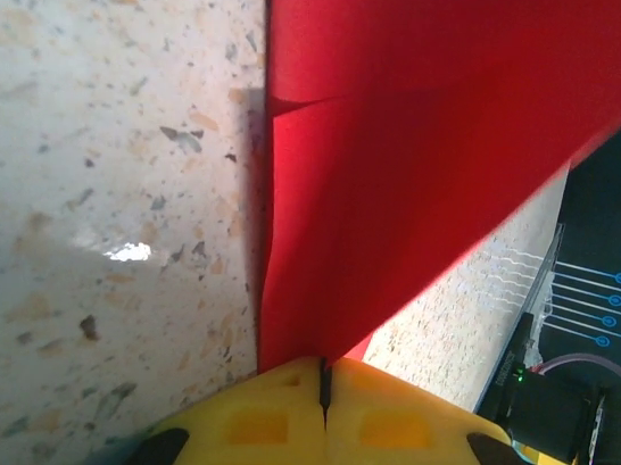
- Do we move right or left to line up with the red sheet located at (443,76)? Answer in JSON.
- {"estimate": "right"}
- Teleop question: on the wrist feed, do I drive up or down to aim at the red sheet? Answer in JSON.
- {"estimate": "up"}
